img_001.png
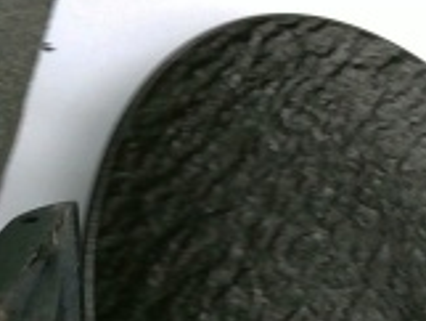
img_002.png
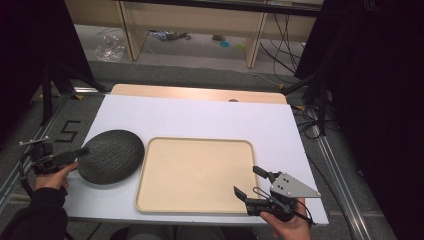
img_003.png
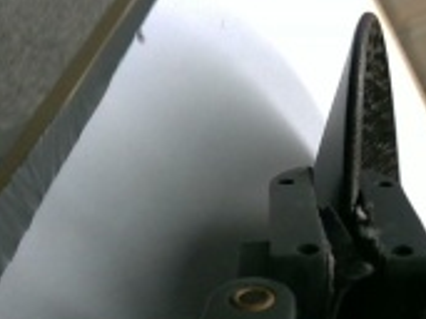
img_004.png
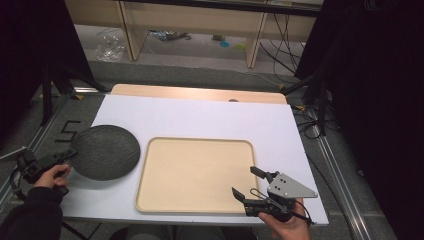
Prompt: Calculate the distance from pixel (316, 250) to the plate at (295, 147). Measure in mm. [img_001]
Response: 32

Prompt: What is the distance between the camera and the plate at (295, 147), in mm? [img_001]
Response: 179

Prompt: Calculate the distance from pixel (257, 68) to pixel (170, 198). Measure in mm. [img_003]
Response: 98

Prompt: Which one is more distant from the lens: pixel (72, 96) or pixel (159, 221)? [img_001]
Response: pixel (72, 96)

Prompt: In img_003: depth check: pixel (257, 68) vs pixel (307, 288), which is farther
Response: pixel (257, 68)

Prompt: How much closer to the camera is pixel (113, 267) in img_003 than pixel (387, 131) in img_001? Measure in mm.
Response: 54

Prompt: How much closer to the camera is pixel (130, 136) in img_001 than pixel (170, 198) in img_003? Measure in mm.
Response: 35

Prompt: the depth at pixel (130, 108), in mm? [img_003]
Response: 170

